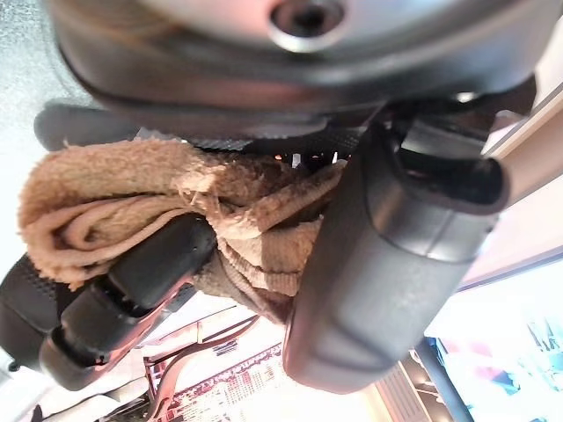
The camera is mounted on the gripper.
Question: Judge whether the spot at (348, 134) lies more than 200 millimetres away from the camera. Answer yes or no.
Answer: No.

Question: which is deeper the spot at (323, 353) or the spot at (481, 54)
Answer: spot at (323, 353)

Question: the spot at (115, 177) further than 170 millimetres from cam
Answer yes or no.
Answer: No.

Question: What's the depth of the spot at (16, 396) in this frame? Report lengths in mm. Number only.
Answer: 152

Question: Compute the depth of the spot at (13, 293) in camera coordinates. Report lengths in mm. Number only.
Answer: 156

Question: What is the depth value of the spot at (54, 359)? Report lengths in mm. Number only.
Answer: 98

